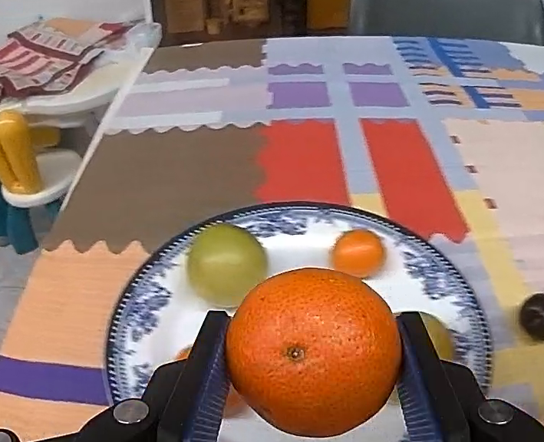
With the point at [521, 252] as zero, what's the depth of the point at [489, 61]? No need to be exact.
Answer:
28 centimetres
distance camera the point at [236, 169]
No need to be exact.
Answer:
40 centimetres
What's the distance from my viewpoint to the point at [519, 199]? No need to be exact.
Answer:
36 centimetres
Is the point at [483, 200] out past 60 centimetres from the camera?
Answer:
no
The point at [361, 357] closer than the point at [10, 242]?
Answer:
yes
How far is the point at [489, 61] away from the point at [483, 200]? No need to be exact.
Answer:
34 centimetres
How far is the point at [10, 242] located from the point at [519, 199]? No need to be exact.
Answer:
149 centimetres
